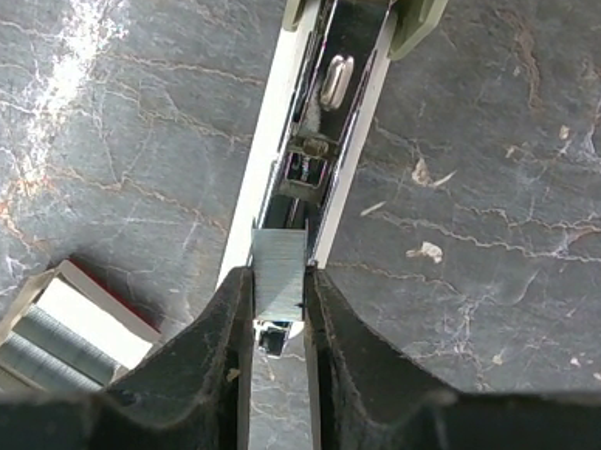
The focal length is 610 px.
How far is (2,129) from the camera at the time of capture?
0.566ft

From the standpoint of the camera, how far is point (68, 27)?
0.16 m

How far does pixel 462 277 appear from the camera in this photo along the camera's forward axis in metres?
0.19

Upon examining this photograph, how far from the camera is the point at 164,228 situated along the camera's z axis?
7.25 inches

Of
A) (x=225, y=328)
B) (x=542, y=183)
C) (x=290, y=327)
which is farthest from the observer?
(x=542, y=183)

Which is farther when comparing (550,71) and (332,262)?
(332,262)

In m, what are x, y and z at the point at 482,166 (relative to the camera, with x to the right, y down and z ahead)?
(0.053, -0.017, 0.178)

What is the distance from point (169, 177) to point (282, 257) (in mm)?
48

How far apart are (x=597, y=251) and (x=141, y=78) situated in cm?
14.6

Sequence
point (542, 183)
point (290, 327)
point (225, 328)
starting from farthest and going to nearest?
point (542, 183) → point (290, 327) → point (225, 328)

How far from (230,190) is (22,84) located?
0.216 ft

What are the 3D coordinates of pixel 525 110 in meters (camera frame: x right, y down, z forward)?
(0.064, -0.033, 0.172)

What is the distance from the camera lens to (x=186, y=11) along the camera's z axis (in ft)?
0.53

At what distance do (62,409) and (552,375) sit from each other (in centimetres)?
20.0

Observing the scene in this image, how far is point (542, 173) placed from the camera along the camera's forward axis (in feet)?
0.59

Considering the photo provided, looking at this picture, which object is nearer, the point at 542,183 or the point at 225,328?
the point at 225,328

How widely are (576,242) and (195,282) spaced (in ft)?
0.39

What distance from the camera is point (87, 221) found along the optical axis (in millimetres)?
183

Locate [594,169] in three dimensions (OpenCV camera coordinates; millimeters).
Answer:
(86, -16, 179)

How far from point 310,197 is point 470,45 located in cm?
6.2

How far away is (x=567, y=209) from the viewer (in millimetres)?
183

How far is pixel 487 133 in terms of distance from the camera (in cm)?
17.5
